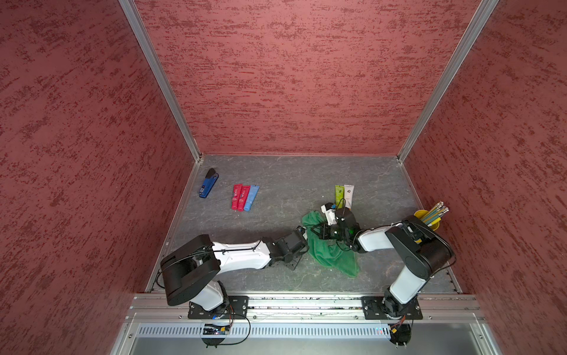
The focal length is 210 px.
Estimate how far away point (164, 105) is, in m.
0.964
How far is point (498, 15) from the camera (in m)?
0.695
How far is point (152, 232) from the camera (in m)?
0.868
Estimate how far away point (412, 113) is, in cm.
105.4
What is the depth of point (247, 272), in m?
0.836
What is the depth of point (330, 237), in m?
0.849
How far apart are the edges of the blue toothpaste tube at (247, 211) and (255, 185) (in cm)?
14.7
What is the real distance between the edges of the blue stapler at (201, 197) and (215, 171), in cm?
14.8
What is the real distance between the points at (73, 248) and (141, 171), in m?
0.327
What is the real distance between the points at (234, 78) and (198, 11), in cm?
24.7
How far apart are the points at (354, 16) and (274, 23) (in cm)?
28.0
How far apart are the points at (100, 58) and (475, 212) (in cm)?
133.0
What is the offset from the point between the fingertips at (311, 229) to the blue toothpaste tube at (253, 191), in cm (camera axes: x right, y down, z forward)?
-27.4, -15.6, 12.2
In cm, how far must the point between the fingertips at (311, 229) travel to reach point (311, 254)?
11.0
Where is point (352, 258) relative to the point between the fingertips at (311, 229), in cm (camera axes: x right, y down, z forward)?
15.9, 9.6, -8.1
